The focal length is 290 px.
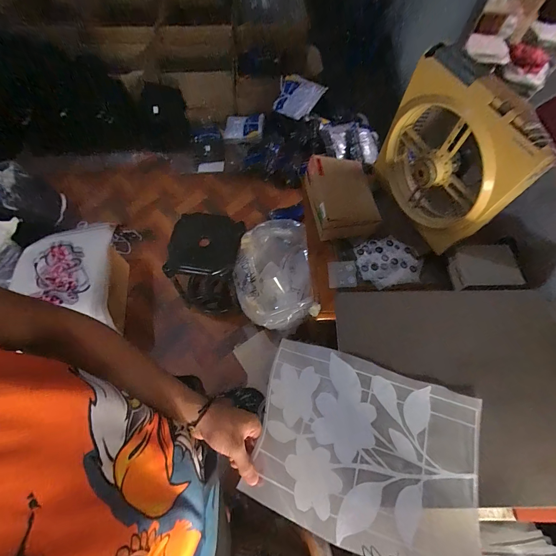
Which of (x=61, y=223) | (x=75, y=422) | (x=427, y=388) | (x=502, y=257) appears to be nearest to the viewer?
(x=75, y=422)

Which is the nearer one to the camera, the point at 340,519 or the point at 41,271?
the point at 340,519

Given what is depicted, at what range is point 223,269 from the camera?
117.1 centimetres

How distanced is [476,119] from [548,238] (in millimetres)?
427

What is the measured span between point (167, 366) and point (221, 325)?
0.322 m

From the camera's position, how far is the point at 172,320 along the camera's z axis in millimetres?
1456

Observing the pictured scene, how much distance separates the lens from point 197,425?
1.331ft

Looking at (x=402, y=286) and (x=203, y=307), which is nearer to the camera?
(x=402, y=286)

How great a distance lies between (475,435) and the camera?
1.689 feet

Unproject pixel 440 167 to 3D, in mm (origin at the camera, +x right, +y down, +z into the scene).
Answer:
(453, -310, 814)

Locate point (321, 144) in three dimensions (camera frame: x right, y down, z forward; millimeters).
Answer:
(263, -813, 1776)

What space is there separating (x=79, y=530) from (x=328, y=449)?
0.393m

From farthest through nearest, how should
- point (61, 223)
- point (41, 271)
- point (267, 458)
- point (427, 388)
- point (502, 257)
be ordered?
point (61, 223), point (41, 271), point (502, 257), point (427, 388), point (267, 458)

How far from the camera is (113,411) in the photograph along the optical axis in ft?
1.011

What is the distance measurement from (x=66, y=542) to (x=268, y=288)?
105.2cm

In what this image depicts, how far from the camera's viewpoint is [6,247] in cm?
141.5

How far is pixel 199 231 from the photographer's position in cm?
120.5

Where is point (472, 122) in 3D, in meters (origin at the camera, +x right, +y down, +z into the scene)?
(0.480, -0.383, 0.719)

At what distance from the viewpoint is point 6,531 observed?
184mm

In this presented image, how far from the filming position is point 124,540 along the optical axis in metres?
0.261

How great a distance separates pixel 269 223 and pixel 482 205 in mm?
731

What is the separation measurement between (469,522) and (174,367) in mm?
1251
